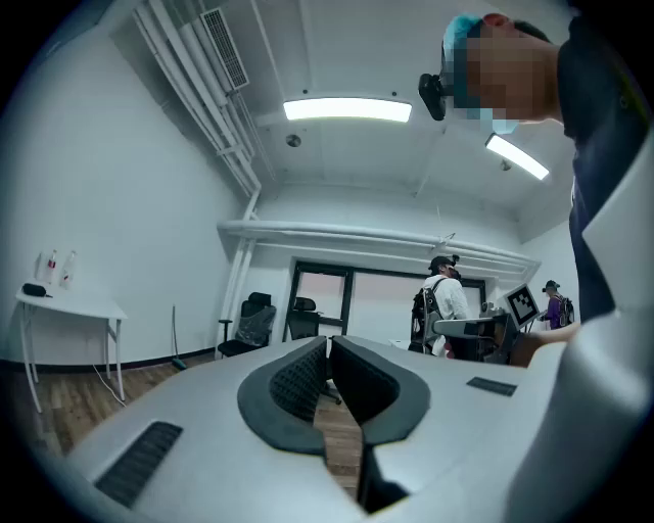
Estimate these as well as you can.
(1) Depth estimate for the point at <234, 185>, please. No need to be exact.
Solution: About 2.3 metres from the camera.
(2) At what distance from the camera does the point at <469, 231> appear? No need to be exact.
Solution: About 2.1 metres.
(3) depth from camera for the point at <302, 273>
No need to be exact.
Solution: It's about 2.7 metres away.
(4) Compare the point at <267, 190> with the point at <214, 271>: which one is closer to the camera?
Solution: That would be the point at <214, 271>.
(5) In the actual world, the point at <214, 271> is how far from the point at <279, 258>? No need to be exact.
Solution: About 1.1 metres.
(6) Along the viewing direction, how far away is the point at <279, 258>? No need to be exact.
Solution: The depth is 2.5 metres.
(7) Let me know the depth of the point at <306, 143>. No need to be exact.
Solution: I'd estimate 2.1 metres.
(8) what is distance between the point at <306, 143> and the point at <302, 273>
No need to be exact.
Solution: About 2.2 metres apart.
